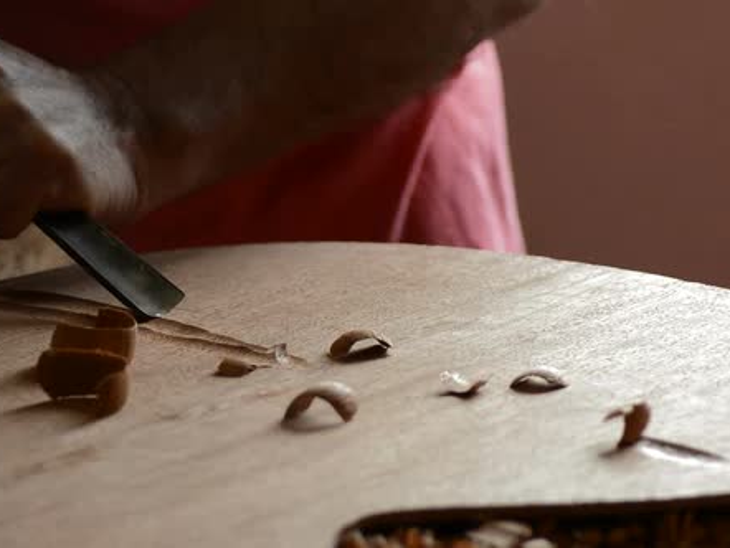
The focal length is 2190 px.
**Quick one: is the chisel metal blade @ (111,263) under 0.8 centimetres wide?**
no

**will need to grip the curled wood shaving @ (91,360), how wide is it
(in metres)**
Looks like 0.039 metres.

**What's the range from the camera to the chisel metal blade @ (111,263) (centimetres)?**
I'd estimate 95.8 centimetres.

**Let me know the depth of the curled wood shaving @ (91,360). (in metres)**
0.833 metres.

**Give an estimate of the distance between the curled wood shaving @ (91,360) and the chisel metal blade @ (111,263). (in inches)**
Around 5.2 inches, point to point.

